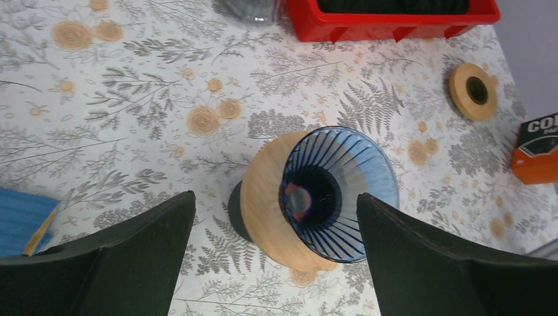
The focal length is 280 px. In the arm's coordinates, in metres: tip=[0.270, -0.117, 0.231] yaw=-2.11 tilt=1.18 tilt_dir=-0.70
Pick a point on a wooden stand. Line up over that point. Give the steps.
Wooden stand: at (272, 233)
Spot straight below the gripper: (240, 211)
Gap right in the image ≈ 0.025 m
Gap up in the image ≈ -0.016 m
Image right, in the arm's axes = (cos(yaw), sin(yaw)) = (cos(-2.11), sin(-2.11)) = (-0.513, -0.858)
Image up, in the arm's axes = (-sin(yaw), cos(yaw)) = (0.858, -0.513)
Move = gap right × image right + gap up × image up = 0.025 × (-0.513, -0.858) + (-0.016) × (0.858, -0.513) = (-0.027, -0.013) m
Target = tip + move = (0.270, -0.117) + (-0.027, -0.013) = (0.243, -0.130) m
Distance to move = √((-0.027)² + (-0.013)²) = 0.030 m
Lined up already (within 0.02 m)? 0.030 ≥ 0.02, so no
